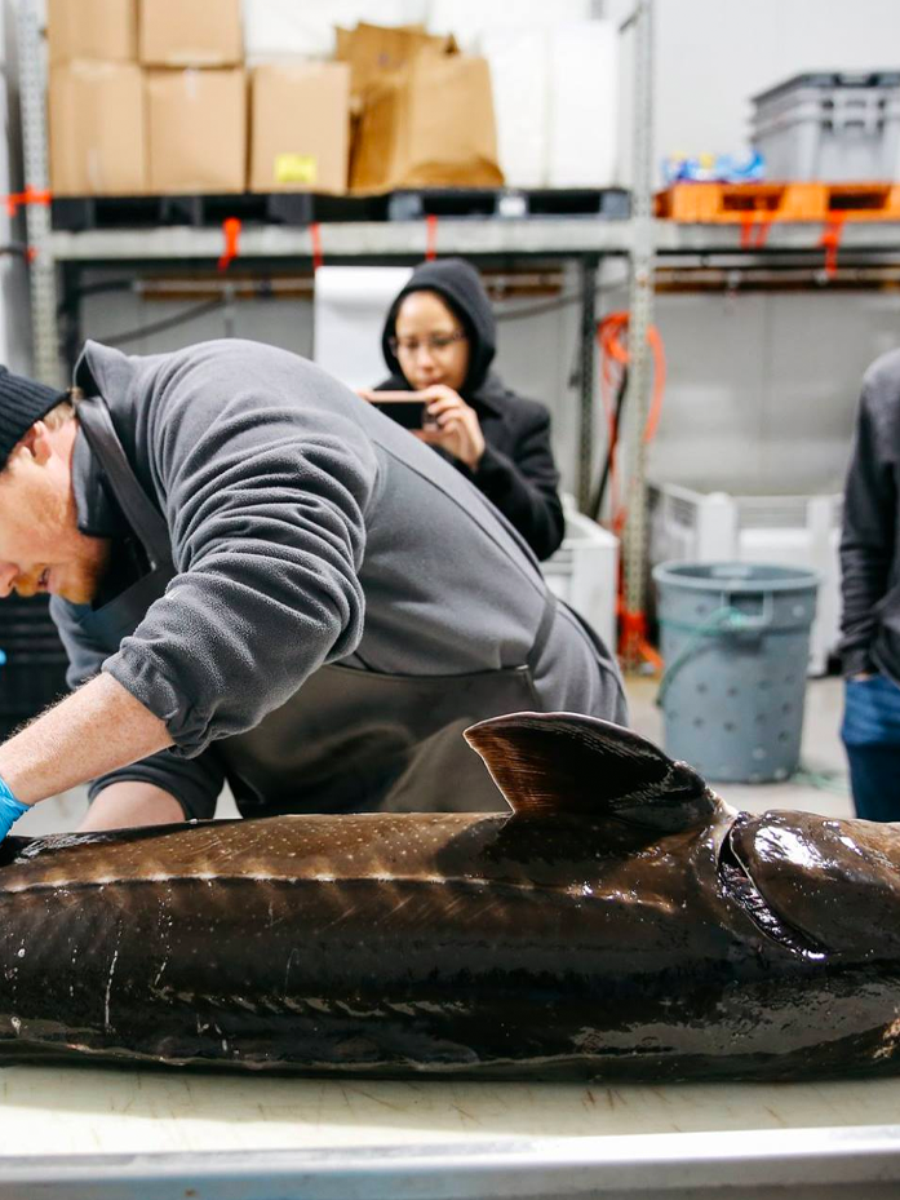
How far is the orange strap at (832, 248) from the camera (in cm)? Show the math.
Edges: (837, 210), (826, 275)
Real size ≈ 28.0 cm
Size in the image = sqrt((837 - 826)^2 + (275 - 210)^2) = 66 px
Focal length ≈ 1320 px
Depth = focal length * real size / size in the image = 1320 * 28.0 / 66 = 560.0 cm
